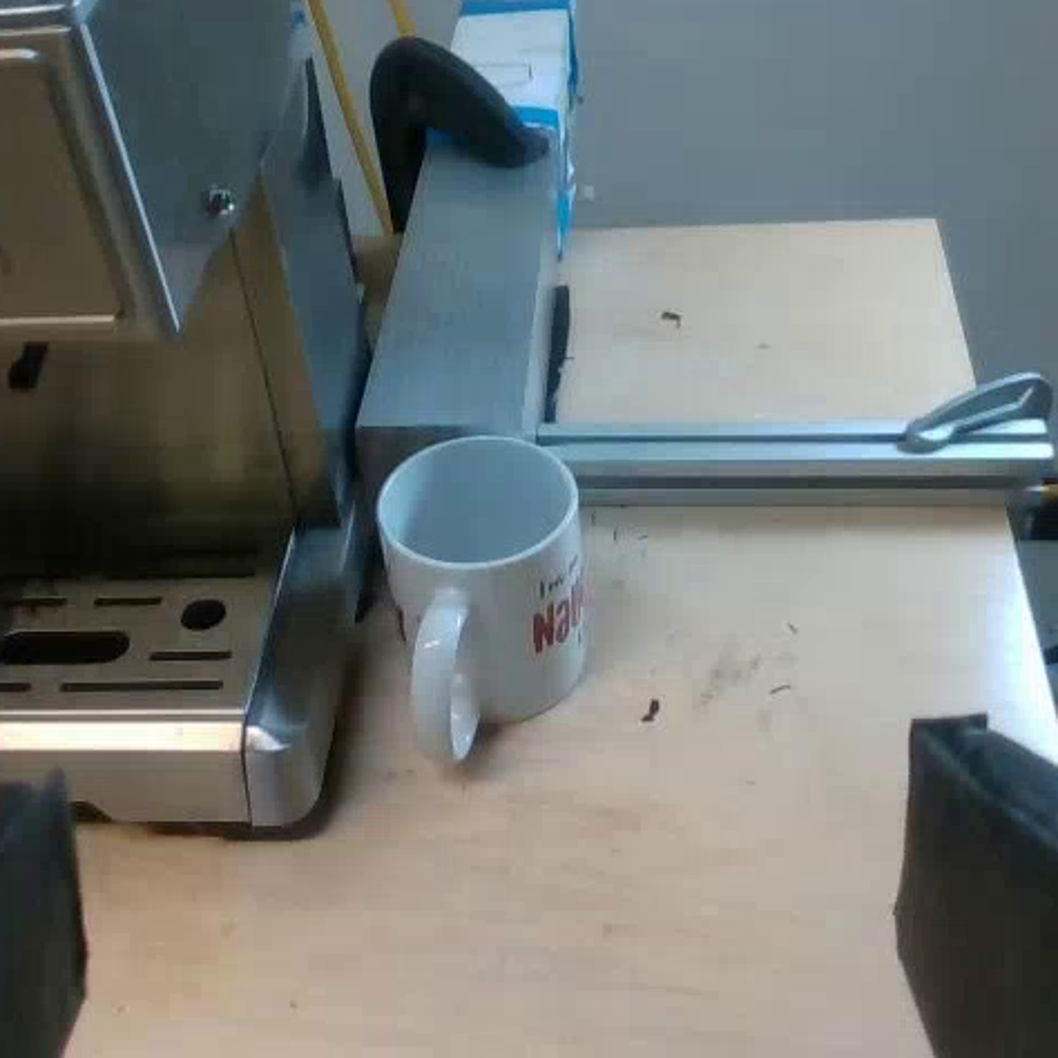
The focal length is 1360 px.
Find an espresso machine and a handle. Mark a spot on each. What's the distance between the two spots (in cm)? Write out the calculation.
Espresso machine: pixel (59, 141), depth ≈ 36.6 cm
Handle: pixel (445, 706), depth ≈ 51.2 cm
Gap across the image ≈ 19.7 cm
Depth gap = 51.2 − 36.6 = 14.6 cm
Total distance = √(gap across the image² + depth gap²) = √(19.7² + 14.6²) = 24.5 cm
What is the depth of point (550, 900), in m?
0.52
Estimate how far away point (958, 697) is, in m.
0.57
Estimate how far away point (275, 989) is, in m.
0.50
